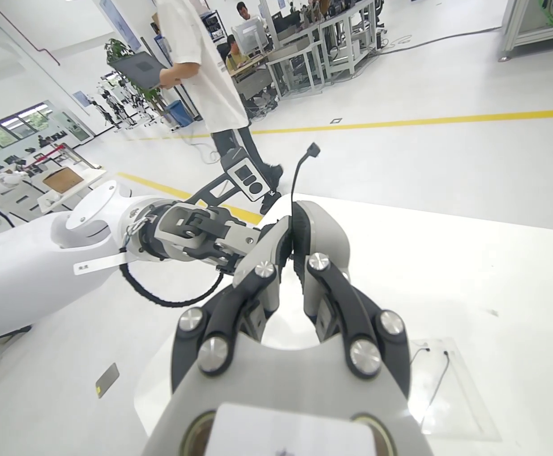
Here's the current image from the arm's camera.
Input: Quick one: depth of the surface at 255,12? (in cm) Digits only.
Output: 343.1
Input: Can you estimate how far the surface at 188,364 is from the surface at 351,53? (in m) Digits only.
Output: 4.096
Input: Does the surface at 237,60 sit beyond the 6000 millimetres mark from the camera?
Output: no
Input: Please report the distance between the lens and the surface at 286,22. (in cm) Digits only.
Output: 338.7
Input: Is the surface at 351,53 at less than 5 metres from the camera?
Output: yes
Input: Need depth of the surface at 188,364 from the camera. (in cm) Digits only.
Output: 6.4
